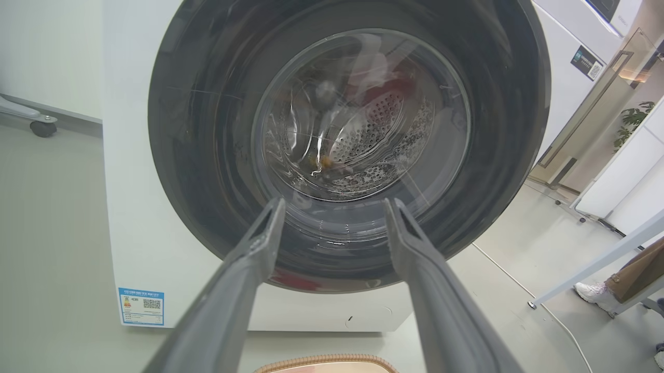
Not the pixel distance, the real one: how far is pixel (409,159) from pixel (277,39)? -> It comes to 25.5 centimetres.
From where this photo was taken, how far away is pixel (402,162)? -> 40.8 centimetres, roughly.
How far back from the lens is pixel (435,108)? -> It's roughly 33.9 centimetres from the lens.
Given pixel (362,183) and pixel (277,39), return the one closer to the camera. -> Pixel (277,39) is closer.
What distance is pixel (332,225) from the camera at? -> That's 42.4 centimetres.
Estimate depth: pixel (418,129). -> 36.8 centimetres.
